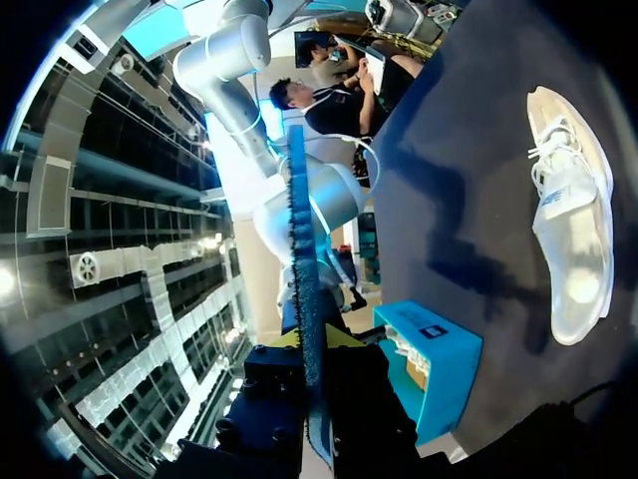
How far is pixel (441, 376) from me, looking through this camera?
The depth is 0.29 meters.
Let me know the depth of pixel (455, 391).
It's about 0.29 meters away.
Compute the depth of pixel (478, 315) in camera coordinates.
It's roughly 0.32 meters from the lens.
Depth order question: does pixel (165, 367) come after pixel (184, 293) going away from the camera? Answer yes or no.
no
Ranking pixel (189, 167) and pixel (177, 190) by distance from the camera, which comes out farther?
Pixel (189, 167), I'd say.
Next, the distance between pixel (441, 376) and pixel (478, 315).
The distance is about 0.15 meters.
